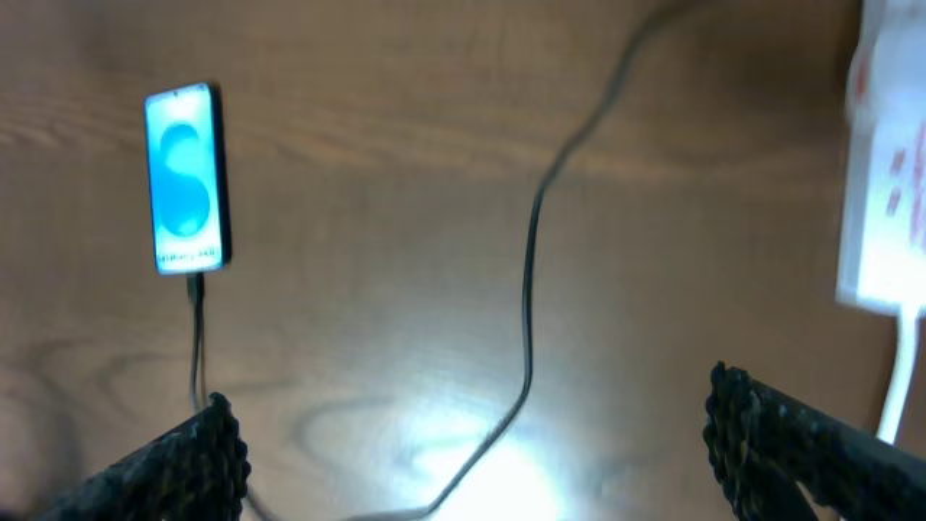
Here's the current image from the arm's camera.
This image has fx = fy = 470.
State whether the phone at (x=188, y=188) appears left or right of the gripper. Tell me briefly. Going by the photo, left.
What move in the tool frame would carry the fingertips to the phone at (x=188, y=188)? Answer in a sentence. It's 23.5 cm to the left, 4.1 cm down and 31.7 cm forward.
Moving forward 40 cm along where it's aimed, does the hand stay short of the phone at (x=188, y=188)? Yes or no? no
